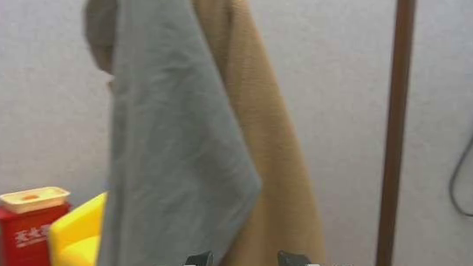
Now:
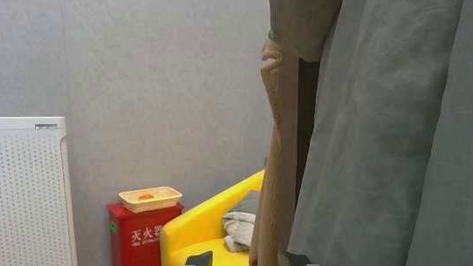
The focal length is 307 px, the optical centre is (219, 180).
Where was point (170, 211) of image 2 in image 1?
[56, 210]
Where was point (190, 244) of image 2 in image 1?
[82, 240]
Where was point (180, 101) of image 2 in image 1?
[63, 99]
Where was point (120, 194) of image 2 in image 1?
[1, 196]
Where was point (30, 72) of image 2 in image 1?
out of view
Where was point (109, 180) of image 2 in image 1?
out of view
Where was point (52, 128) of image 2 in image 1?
out of view
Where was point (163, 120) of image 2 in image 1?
[45, 118]
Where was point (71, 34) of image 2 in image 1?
out of view
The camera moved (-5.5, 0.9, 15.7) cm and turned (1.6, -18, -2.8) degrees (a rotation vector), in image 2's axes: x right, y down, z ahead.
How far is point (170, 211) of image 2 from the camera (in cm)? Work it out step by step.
In image 1: (56, 210)
Lens distortion: small
With the camera's turn undone = (56, 210) rotated by (-1.6, 18, 2.8) degrees = (163, 210)
Shift in x = 163 − 170 = -7 px, too small to triangulate
Depth ≈ 144.6 cm
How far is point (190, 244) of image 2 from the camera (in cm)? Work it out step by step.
In image 1: (82, 240)
Lens distortion: small
With the camera's turn undone = (82, 240) rotated by (-1.6, 18, 2.8) degrees = (183, 240)
Shift in x = 183 − 190 = -7 px, too small to triangulate
Depth ≈ 141.4 cm
